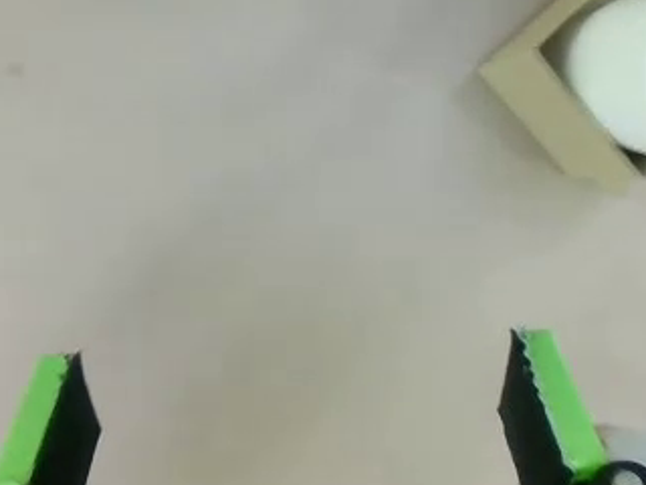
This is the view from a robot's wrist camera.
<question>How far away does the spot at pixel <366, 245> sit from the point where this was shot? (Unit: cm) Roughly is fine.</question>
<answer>41 centimetres</answer>
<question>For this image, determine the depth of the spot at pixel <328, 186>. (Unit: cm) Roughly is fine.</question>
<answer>40 centimetres</answer>
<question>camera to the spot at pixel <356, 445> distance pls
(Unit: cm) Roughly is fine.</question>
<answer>42 centimetres</answer>
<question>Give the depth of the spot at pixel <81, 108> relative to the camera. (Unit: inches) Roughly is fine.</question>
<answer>15 inches</answer>
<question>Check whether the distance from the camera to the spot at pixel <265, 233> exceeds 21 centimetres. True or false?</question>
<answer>true</answer>
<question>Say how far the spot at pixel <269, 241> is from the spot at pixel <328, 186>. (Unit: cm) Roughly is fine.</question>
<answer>4 centimetres</answer>
